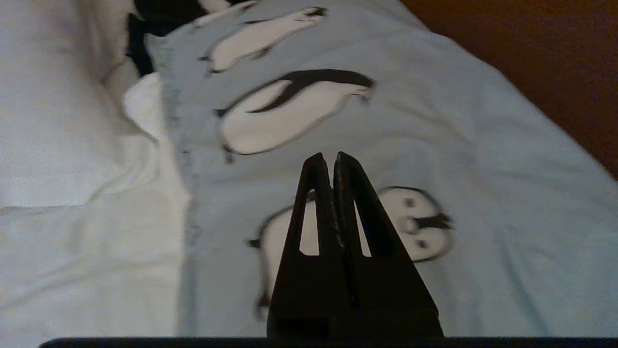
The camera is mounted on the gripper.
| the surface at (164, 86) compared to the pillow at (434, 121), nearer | pillow at (434, 121) |
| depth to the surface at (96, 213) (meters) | 0.450 |
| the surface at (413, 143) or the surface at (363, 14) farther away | surface at (363, 14) |
